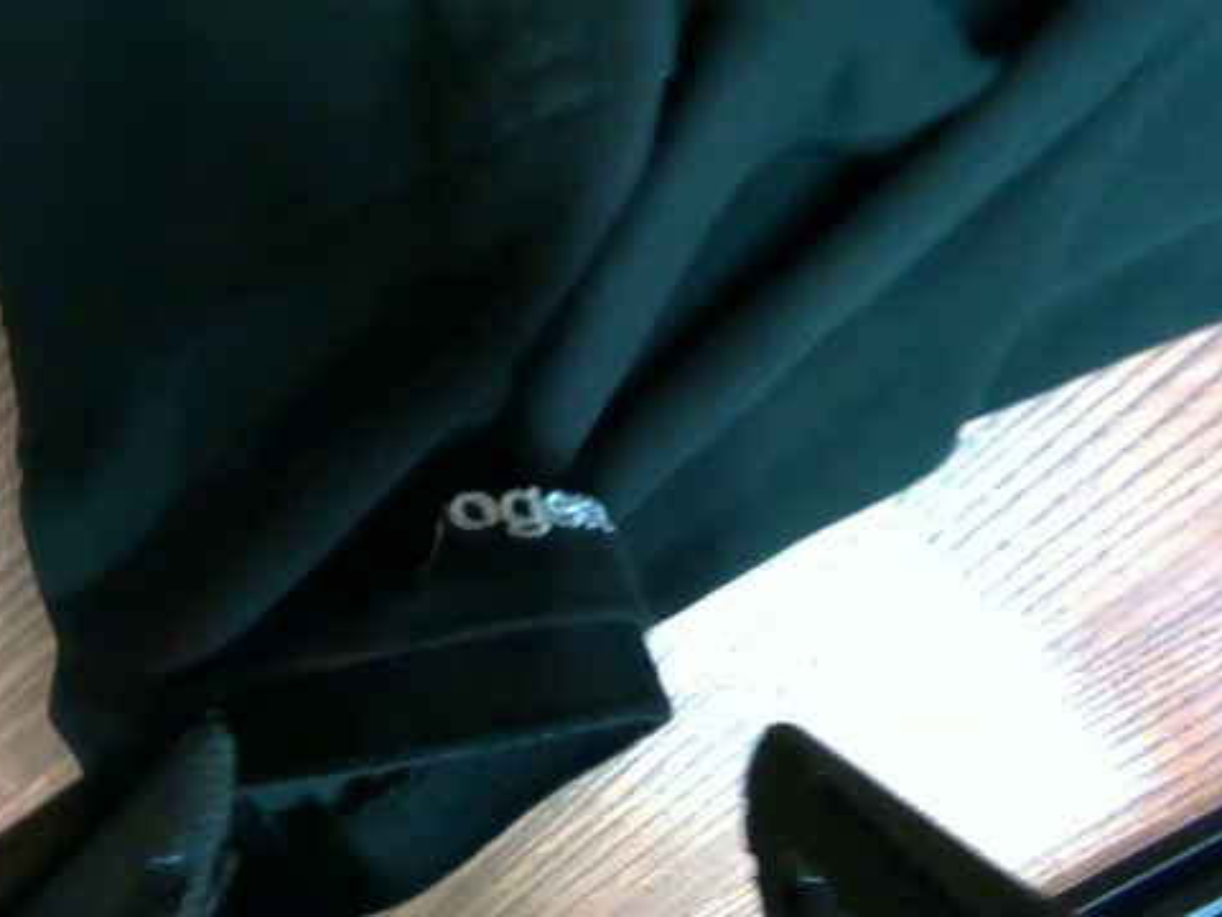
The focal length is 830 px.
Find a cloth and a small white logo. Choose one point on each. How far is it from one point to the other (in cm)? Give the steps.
Cloth: pixel (523, 253), depth: about 10.9 cm
Small white logo: pixel (528, 510), depth: about 12.2 cm
Difference across the image: about 3.5 cm
Depth difference = 12.2 - 10.9 = 1.3 cm
Straight-line distance = sqrt(difference across the image^2 + depth difference^2) = sqrt(3.5^2 + 1.3^2) = 3.7 cm
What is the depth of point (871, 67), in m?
0.11
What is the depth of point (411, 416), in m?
0.12
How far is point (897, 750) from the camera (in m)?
0.21
